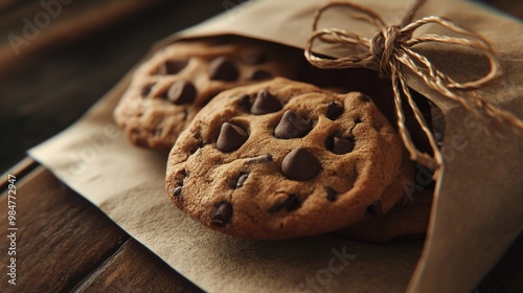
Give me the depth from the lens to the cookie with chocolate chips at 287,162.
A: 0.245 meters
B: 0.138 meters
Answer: A
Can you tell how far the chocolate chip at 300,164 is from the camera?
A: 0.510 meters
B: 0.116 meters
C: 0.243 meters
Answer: C
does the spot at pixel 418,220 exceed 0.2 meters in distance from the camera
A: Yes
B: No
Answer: A
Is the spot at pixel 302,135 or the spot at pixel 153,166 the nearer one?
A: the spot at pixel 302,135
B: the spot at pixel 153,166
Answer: A
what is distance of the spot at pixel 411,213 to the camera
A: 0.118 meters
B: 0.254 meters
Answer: B
